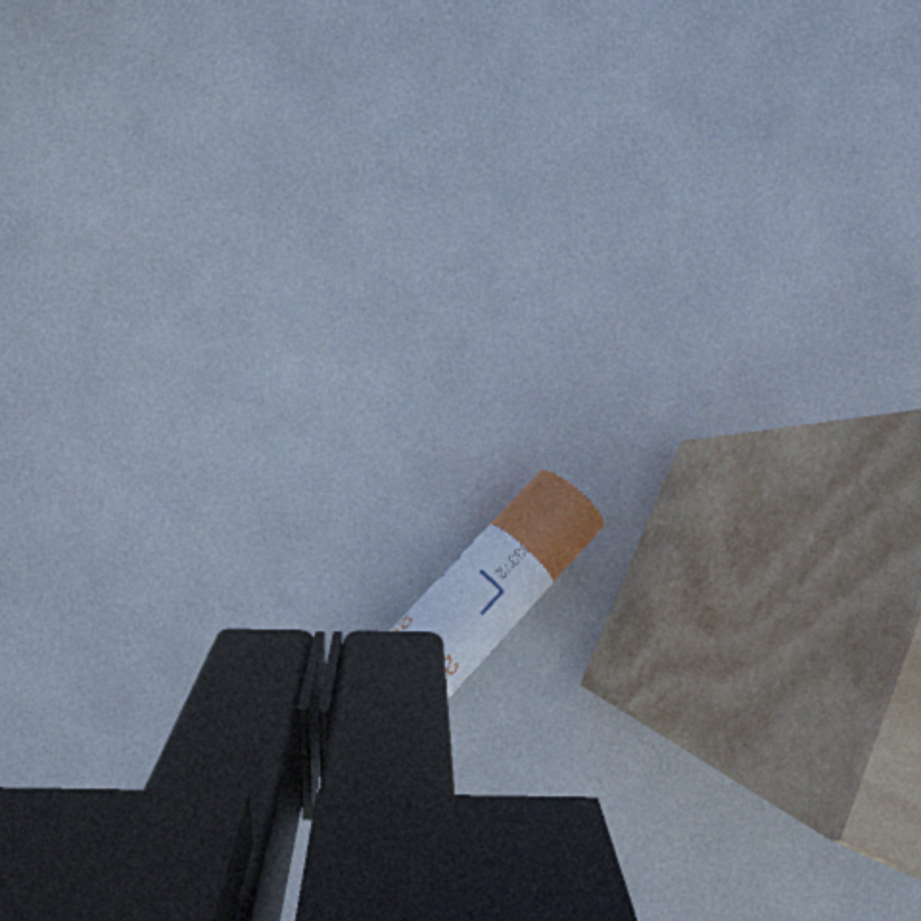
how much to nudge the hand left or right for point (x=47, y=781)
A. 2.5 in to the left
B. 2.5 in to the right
A.

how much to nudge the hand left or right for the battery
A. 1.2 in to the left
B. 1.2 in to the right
B.

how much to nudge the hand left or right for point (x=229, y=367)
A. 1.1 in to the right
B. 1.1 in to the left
B.

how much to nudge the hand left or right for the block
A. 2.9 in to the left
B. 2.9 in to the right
B.

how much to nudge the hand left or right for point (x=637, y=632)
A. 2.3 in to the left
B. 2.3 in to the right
B.

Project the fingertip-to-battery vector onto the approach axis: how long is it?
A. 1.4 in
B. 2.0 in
B.

